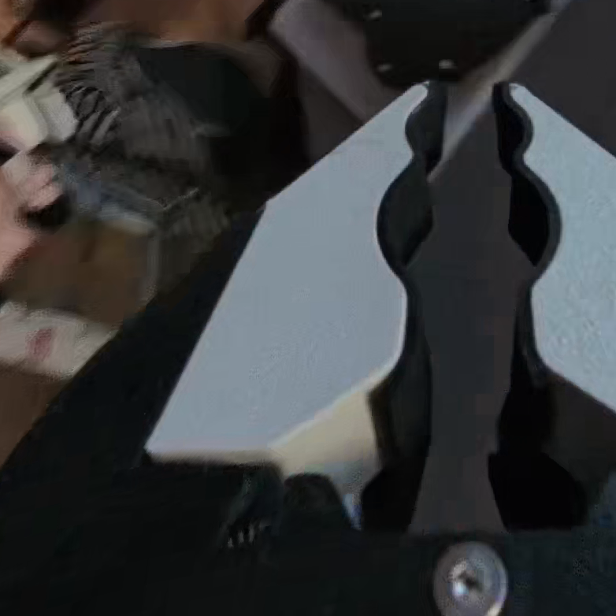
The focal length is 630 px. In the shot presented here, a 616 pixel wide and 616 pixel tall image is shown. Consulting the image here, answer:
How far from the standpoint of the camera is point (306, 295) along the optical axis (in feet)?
0.283

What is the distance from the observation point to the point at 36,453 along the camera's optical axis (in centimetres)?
7.9

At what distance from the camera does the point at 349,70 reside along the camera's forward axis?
39.3 cm

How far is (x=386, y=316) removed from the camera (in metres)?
0.081

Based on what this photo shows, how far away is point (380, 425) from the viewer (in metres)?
0.076

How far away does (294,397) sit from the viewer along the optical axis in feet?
0.250

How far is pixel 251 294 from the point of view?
88mm

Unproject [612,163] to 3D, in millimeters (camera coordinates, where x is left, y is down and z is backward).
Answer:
(-49, -23, -94)

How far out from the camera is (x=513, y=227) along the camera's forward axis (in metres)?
0.106

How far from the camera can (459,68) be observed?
29.0cm
